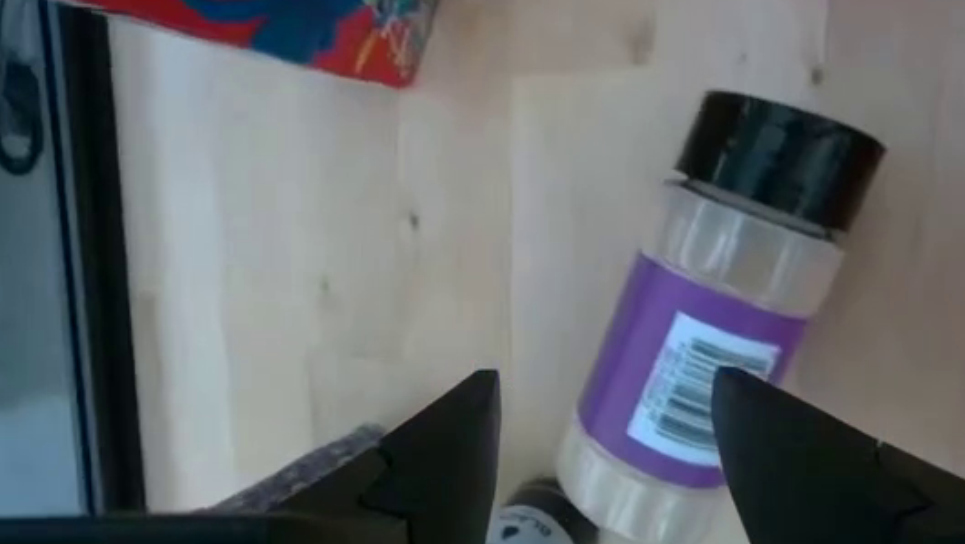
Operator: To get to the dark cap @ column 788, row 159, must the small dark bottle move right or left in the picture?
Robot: Right
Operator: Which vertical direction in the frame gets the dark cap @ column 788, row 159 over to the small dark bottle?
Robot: Down
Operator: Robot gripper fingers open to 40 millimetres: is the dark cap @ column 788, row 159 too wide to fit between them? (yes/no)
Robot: No
